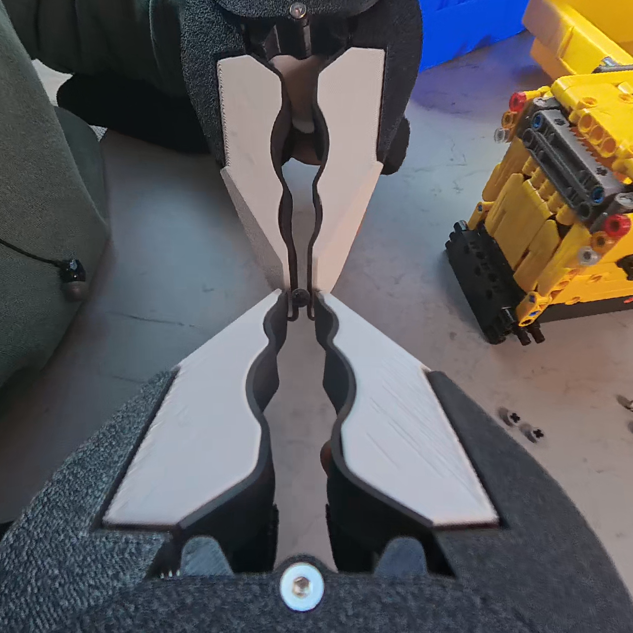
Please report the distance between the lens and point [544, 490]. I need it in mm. 68 millimetres
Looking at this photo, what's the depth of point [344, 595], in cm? 4.9 centimetres
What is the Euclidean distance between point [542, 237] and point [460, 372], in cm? 7.6 centimetres
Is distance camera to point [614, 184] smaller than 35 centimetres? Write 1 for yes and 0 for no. 1
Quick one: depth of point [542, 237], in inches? 7.2 inches
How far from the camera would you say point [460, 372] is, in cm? 21.1 centimetres
